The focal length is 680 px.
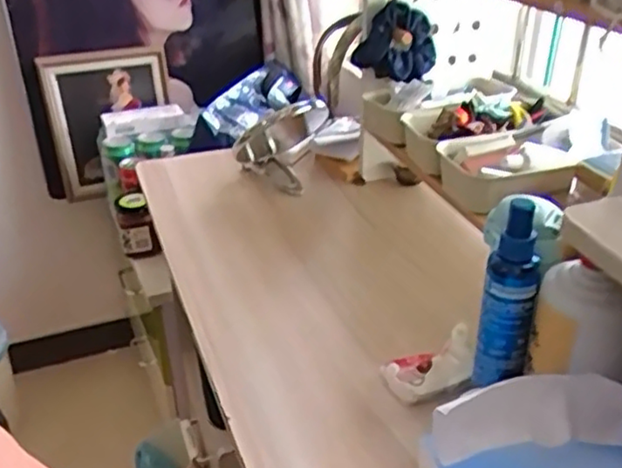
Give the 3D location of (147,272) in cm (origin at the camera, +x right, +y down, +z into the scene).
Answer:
(-30.9, 7.4, 128.3)

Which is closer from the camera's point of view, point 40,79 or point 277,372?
point 277,372

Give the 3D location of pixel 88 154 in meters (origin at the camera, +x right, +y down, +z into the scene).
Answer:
(-0.511, -0.180, 1.571)

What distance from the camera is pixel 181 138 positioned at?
1.466 meters

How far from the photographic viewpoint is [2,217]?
62.23 inches

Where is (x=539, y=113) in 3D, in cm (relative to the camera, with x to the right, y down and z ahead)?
(29.6, -15.6, 88.4)

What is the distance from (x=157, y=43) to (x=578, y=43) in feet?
3.124

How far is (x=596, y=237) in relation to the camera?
44.5 centimetres

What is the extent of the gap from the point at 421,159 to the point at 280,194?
268mm

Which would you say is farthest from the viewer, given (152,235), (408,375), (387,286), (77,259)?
(77,259)

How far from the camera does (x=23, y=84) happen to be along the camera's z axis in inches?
60.73

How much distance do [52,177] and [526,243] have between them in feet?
4.363

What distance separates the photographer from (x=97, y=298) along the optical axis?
1680 mm

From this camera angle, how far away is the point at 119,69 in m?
1.556

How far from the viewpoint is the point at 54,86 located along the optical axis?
59.53 inches

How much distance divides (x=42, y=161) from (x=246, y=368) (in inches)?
45.31

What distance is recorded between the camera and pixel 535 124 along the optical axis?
33.98 inches

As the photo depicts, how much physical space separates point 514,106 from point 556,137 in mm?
122

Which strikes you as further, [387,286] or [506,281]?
[387,286]

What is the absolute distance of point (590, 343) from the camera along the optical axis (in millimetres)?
498

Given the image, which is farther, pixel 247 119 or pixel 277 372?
pixel 247 119

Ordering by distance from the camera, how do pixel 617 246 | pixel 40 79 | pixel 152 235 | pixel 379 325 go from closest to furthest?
pixel 617 246 < pixel 379 325 < pixel 152 235 < pixel 40 79

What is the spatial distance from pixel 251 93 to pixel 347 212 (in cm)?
61.0
